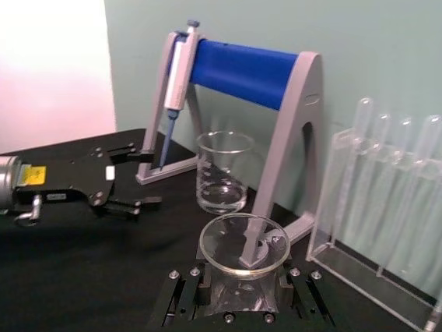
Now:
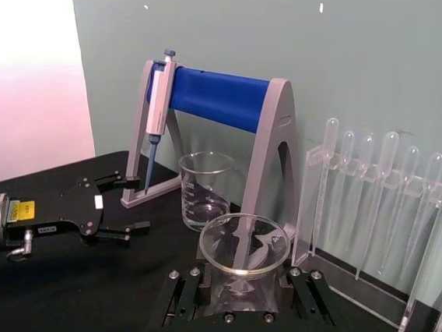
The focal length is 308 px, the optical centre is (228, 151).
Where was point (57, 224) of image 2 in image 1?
[67, 192]
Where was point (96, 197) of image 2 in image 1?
[108, 168]
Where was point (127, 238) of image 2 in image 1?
[136, 212]
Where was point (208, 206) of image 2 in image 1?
[224, 188]
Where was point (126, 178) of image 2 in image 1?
[140, 152]
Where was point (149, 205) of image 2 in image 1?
[164, 183]
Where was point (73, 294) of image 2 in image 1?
[81, 265]
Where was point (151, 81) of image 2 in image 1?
[172, 53]
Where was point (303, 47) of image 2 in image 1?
[338, 20]
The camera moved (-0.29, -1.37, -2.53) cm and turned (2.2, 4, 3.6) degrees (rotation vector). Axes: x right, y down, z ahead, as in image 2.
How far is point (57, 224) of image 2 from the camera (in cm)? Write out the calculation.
Same point in image 1: (67, 192)
Lens distortion: small
With the camera's turn undone = (67, 192) rotated by (-2.2, -4, -3.6) degrees = (41, 217)
Parallax in x = 41 - 57 = -16 px
Pixels from centre = 41 - 228 = -187 px
Depth = (focal length × move right - pixels from centre × move ahead) / parallax = (308 × (-0.29) - (-187) × (-2.53)) / (-16) = (-89.32 - 473.11) / (-16) = -562.43 / (-16) = 35.2 cm
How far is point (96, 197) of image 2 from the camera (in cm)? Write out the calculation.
Same point in image 1: (108, 168)
Lens distortion: small
With the camera's turn undone = (108, 168) rotated by (-2.2, -4, -3.6) degrees = (84, 189)
Parallax in x = 84 - 96 = -12 px
Pixels from centre = 84 - 228 = -144 px
Depth = (focal length × move right - pixels from centre × move ahead) / parallax = (308 × (-0.29) - (-144) × (-2.53)) / (-12) = (-89.32 - 364.32) / (-12) = -453.64 / (-12) = 37.8 cm
